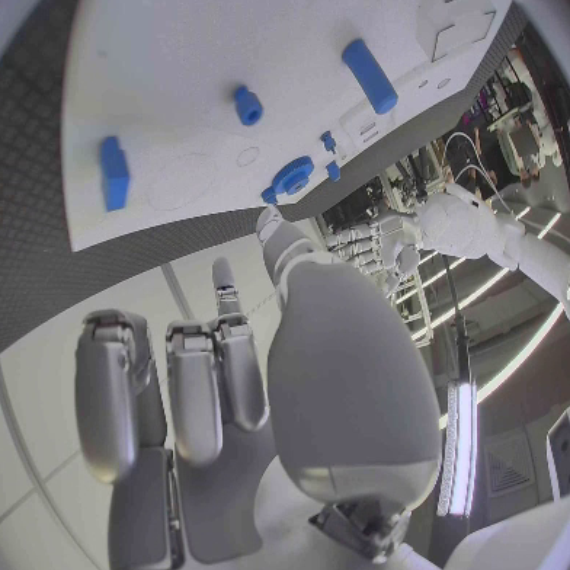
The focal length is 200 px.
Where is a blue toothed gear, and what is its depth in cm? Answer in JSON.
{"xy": [290, 179], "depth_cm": 24.0}
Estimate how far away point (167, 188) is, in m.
0.138
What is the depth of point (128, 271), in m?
0.219
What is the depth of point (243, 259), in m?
1.203
